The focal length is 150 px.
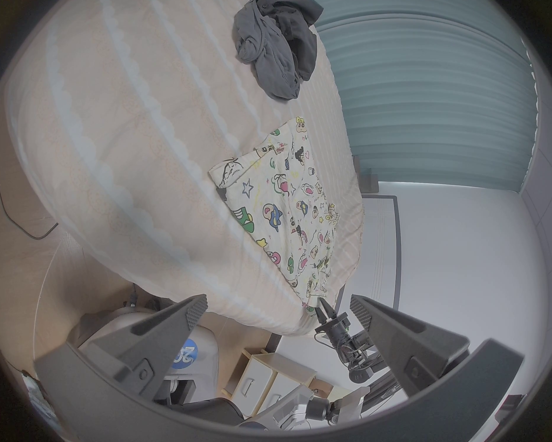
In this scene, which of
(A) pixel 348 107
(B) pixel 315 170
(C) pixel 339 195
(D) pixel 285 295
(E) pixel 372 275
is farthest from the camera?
(A) pixel 348 107

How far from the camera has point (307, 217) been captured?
43.3cm

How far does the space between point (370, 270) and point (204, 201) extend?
1246 mm

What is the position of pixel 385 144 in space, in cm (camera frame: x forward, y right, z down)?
(128.9, 115.4, -81.6)

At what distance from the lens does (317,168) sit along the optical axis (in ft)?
1.606

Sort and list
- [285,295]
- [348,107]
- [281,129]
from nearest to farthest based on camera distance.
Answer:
[281,129], [285,295], [348,107]

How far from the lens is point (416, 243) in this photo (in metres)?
0.984

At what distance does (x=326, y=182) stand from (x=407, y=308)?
1.039m

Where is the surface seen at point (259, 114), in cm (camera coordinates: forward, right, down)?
(24.3, -3.1, -19.2)

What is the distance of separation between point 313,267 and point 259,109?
1.431 feet

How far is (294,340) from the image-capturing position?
0.952 m

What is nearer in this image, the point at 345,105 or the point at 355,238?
the point at 355,238

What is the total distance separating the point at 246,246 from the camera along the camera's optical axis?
23.7 cm

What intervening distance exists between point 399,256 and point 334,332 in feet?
3.341

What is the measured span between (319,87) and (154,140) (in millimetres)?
743

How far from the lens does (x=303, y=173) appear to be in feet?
1.272

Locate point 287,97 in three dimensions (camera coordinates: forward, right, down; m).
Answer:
(0.272, 0.023, -0.264)

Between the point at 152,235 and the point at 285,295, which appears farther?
the point at 285,295

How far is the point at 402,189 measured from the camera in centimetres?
142.2

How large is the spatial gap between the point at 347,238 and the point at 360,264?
1.367 feet

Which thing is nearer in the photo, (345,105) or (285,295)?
(285,295)

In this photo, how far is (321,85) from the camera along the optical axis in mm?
555

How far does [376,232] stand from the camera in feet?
4.013
